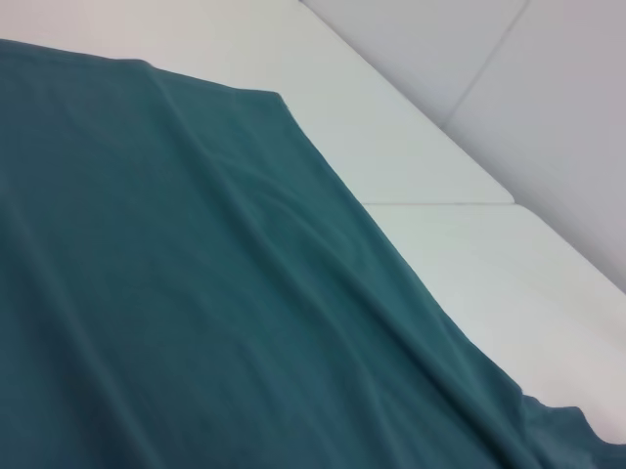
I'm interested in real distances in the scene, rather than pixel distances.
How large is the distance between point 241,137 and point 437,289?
234 mm

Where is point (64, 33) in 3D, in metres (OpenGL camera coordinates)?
(-0.229, 0.194, -0.568)

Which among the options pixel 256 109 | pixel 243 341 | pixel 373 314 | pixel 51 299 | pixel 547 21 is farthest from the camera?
pixel 547 21

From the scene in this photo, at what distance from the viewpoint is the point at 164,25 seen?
71.0 centimetres

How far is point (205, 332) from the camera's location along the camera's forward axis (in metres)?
0.355

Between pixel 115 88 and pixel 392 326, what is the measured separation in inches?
12.57

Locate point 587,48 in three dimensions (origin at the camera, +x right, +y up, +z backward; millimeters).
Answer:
(375, 255, -806)

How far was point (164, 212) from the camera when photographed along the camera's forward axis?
16.77 inches

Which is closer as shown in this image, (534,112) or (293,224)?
(293,224)

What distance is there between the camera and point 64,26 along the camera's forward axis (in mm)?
579

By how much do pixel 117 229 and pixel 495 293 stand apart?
373 mm

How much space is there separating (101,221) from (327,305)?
0.164 m

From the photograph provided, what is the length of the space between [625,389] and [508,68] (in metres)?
0.506

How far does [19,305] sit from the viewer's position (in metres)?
0.306

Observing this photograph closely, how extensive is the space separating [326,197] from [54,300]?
0.298m

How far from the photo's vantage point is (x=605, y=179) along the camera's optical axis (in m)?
0.805

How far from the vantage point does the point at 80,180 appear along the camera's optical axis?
0.409 metres

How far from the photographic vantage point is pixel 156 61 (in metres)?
0.621

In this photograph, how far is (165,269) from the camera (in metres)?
0.381

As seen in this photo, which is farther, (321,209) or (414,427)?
(321,209)

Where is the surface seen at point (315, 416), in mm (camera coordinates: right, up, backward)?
(5, -103, -344)

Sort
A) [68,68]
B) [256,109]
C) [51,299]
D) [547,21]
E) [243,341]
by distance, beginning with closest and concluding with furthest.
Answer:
[51,299]
[243,341]
[68,68]
[256,109]
[547,21]
